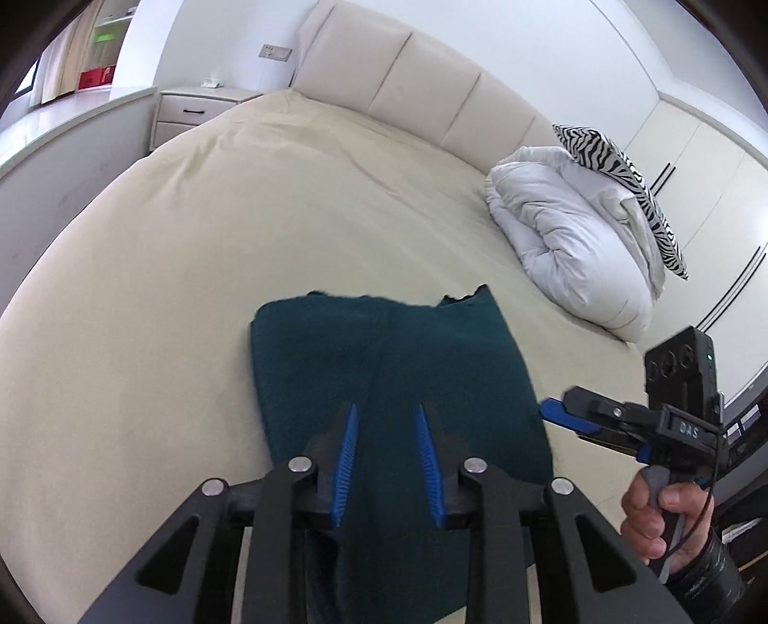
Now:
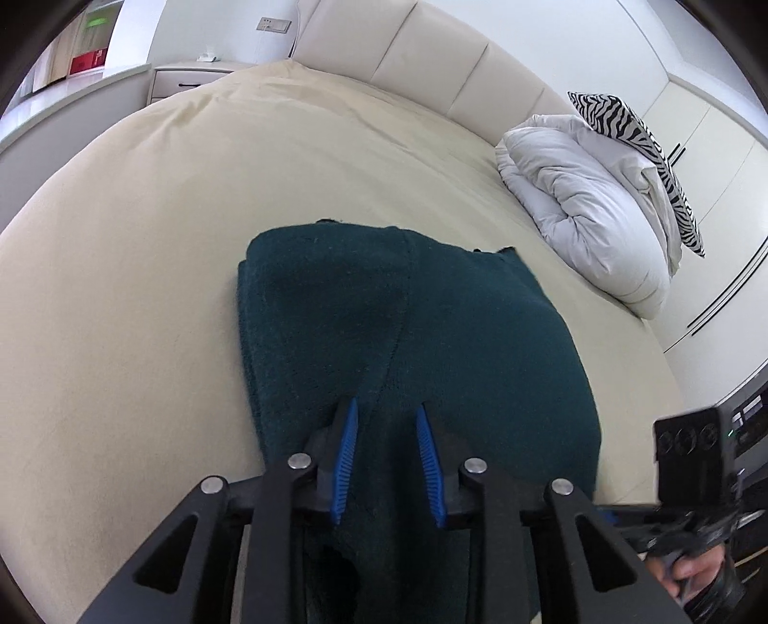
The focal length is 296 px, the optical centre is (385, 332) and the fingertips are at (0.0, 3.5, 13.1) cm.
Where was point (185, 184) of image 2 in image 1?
[199, 245]
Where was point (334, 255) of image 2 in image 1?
[319, 319]
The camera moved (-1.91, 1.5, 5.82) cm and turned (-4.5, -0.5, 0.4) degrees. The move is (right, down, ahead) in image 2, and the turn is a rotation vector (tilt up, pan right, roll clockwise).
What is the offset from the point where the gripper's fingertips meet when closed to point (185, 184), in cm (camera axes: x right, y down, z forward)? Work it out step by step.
Same point in image 1: (199, 245)
Lens distortion: too large to triangulate
Depth ≈ 17.4 cm
Right of the camera ≈ -16.0 cm
Down from the camera ≈ -11.9 cm
Offset = (right, down, depth) - fingertips = (-16.0, -11.9, 17.4) - (0.0, 3.5, 13.1) = (-16.0, -15.4, 4.3) cm
Between the fingers? no
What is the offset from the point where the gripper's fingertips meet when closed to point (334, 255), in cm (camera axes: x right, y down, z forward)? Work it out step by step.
Same point in image 1: (319, 319)
Lens distortion: too large to triangulate
Depth ≈ 15.6 cm
Right of the camera ≈ -2.8 cm
Down from the camera ≈ -4.2 cm
Offset = (right, down, depth) - fingertips = (-2.8, -4.2, 15.6) - (0.0, 3.5, 13.1) = (-2.8, -7.7, 2.5) cm
Between the fingers? no
